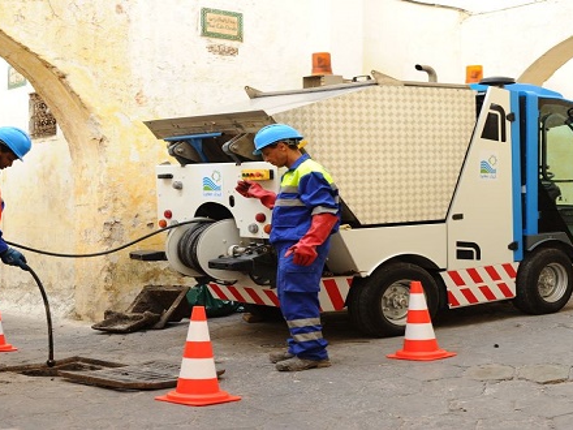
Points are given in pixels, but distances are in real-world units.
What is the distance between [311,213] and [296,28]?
5033mm

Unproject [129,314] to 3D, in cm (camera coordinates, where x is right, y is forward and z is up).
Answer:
(-146, 959, -93)

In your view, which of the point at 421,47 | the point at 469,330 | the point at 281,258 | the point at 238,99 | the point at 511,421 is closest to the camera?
the point at 511,421

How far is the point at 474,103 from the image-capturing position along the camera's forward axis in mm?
8794

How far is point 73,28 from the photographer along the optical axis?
9.63 meters

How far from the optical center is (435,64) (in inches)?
546

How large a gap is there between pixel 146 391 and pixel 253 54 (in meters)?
5.68

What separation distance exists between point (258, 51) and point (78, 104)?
2.25 metres

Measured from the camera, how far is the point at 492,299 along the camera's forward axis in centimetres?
903

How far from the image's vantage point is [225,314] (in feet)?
33.4

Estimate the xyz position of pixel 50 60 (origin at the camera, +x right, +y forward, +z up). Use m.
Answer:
(-2.17, 9.44, 1.42)

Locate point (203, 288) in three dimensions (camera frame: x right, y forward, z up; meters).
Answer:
(-0.77, 9.67, -0.69)

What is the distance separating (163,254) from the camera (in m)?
8.51

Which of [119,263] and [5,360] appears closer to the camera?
[5,360]

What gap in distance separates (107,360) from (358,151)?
249 cm

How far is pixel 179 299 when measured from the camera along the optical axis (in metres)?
9.60

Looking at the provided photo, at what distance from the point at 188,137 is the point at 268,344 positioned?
180cm

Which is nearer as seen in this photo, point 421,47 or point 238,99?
point 238,99

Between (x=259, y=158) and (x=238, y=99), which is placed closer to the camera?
(x=259, y=158)

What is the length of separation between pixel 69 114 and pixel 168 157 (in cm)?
106

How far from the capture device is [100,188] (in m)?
9.89

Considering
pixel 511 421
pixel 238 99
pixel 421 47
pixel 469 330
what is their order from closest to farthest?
1. pixel 511 421
2. pixel 469 330
3. pixel 238 99
4. pixel 421 47

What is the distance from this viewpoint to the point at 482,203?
351 inches
